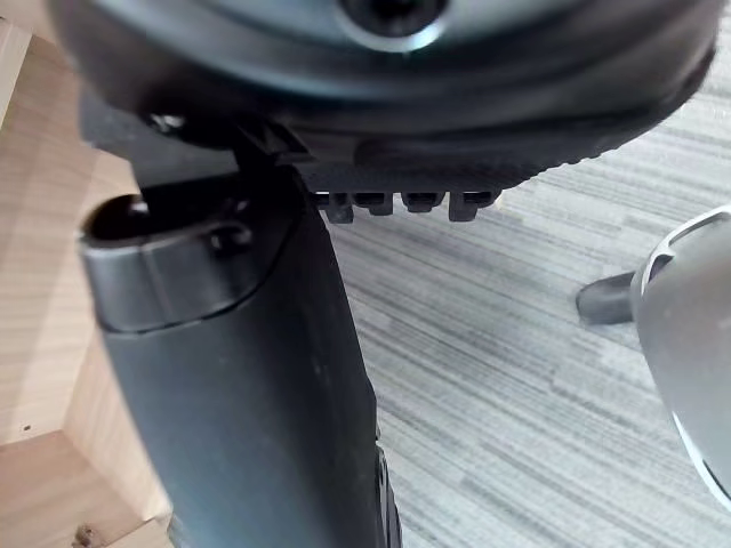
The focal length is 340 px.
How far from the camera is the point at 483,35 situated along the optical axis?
1.47 inches

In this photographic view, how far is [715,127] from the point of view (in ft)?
1.556

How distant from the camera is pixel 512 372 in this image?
55.9cm

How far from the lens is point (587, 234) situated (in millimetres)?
530

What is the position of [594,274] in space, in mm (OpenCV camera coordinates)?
(340, -11, 522)

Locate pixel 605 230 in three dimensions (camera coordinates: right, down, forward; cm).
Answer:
(35.7, -7.9, 52.0)

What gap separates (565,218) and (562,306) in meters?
0.140

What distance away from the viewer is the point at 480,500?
22.41 inches

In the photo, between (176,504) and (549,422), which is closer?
(176,504)

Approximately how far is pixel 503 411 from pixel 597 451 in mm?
137

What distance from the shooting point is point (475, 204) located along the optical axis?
0.105m

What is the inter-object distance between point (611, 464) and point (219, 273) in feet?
2.110

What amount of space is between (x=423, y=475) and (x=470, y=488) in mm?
81

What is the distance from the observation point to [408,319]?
0.644 metres

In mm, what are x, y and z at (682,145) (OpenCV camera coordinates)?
(454, -200, 490)

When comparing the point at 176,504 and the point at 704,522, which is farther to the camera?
the point at 704,522

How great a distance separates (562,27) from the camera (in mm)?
37

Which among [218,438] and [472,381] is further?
[472,381]

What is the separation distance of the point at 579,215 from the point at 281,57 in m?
0.606

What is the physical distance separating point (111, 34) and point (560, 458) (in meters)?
0.653

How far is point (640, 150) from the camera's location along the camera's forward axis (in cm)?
51.1
